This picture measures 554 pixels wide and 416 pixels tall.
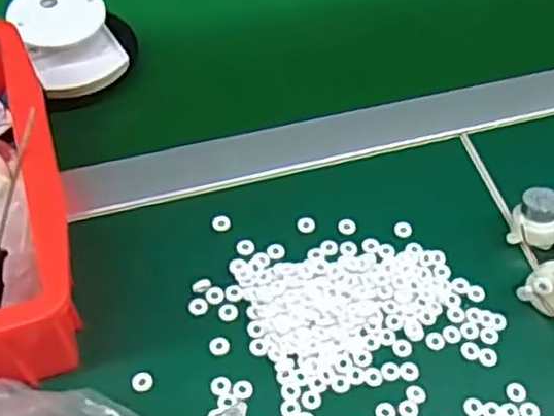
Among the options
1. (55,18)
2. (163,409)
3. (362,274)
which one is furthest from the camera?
(55,18)

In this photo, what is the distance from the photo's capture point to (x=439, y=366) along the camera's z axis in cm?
40.5

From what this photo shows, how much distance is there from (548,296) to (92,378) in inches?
10.33

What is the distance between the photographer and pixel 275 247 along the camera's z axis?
1.470 feet

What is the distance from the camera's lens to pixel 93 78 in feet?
1.665

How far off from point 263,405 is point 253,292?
0.223ft

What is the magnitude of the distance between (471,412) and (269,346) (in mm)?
118

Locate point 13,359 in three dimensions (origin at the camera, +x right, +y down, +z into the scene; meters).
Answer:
(-0.132, 0.077, 0.368)

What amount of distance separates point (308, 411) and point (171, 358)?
83 millimetres

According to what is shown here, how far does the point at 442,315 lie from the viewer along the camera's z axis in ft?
1.388

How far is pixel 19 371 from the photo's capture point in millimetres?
373

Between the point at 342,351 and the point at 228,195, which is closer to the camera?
the point at 342,351

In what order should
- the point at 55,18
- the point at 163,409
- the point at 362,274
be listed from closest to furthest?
1. the point at 163,409
2. the point at 362,274
3. the point at 55,18

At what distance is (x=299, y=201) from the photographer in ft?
1.536

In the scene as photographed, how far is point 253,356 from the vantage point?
1.335ft

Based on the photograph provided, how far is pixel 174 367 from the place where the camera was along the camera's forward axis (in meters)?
0.405

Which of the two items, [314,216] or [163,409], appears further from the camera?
[314,216]

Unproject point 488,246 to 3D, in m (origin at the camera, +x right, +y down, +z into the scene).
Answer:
(0.135, 0.025, 0.454)

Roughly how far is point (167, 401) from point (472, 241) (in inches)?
8.34

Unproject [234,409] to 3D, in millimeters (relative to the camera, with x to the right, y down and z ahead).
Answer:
(-23, 109, 388)

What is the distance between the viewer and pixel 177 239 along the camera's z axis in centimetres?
45.7

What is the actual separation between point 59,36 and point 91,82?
1.43 inches
